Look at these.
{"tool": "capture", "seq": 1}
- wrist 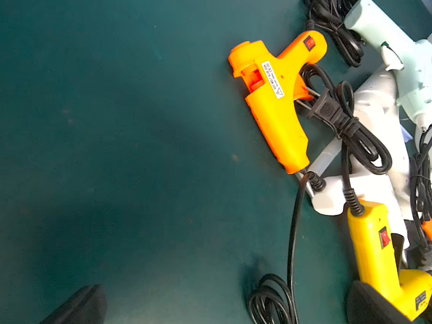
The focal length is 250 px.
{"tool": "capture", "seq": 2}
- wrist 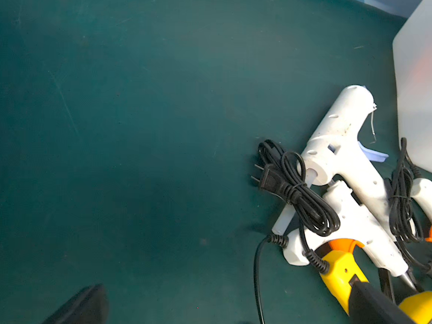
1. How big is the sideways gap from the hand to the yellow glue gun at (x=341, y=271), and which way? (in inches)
Estimate: 3.6 inches to the right.
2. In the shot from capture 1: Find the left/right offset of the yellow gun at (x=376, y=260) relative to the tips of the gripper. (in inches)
I'd say 4.4 inches to the right.
